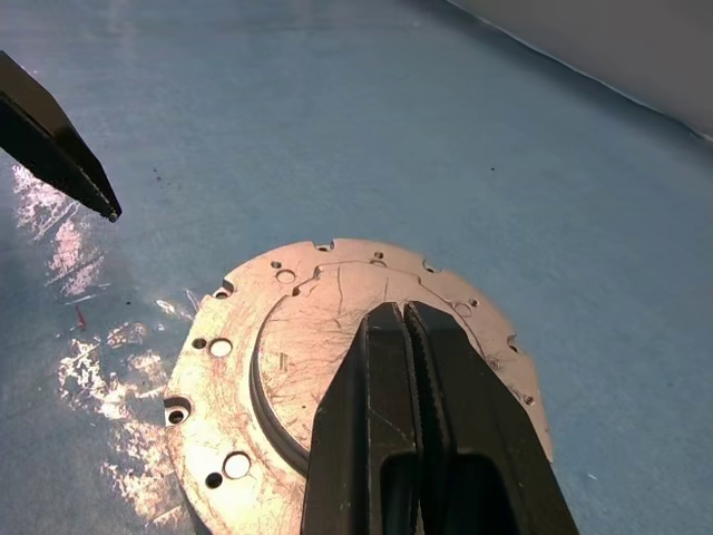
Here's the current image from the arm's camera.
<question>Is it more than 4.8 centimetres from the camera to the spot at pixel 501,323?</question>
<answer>Yes</answer>
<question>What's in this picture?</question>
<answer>A round, copper-toned metal plate with holes and edge notches sits on a scuffed blue surface, with black gripper fingers in front of it and another dark pointed object at the left edge.</answer>
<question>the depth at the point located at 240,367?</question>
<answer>10 centimetres</answer>
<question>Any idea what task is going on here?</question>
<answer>It looks like the gripper is positioned over the round metal part, possibly to handle it, but the exact task isn't clear.</answer>
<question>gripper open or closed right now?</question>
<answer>The two fingers in front look closed or nearly closed.</answer>
